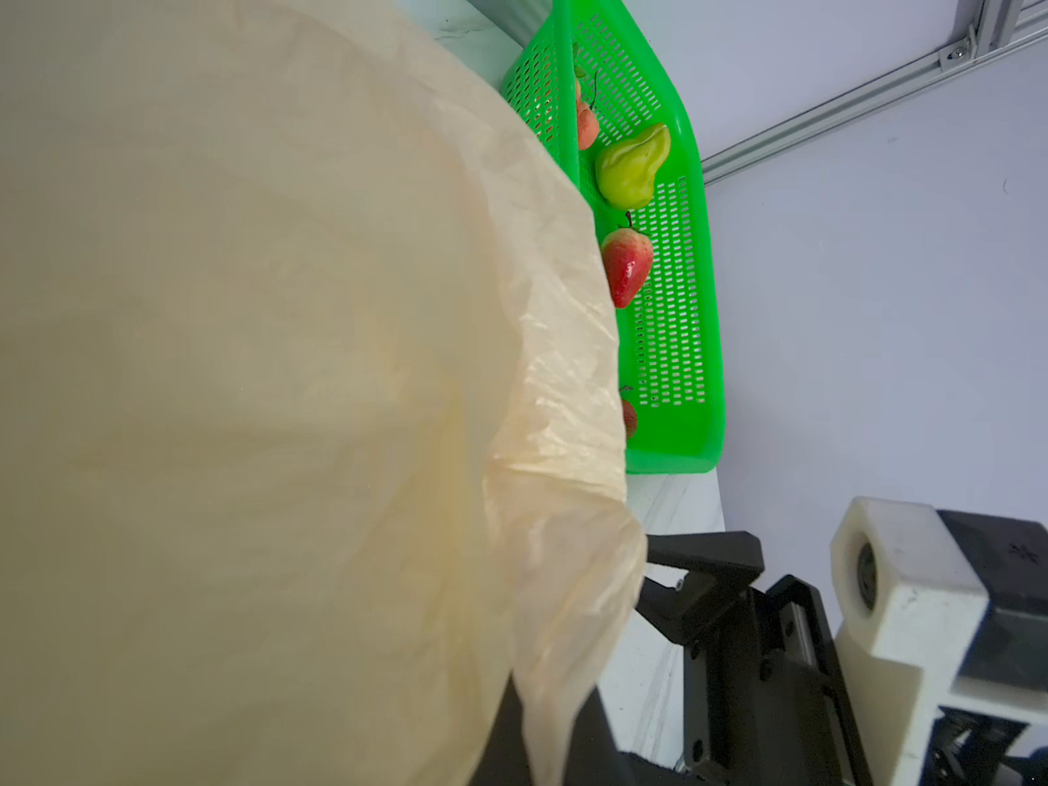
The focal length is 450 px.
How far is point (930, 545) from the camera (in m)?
0.111
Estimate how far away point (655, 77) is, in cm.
43.3
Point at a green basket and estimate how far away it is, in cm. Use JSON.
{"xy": [589, 34], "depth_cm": 38.1}
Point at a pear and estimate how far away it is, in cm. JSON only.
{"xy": [629, 163], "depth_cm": 46.2}
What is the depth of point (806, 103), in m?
0.630
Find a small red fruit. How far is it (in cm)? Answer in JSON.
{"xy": [625, 248], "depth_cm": 45.0}
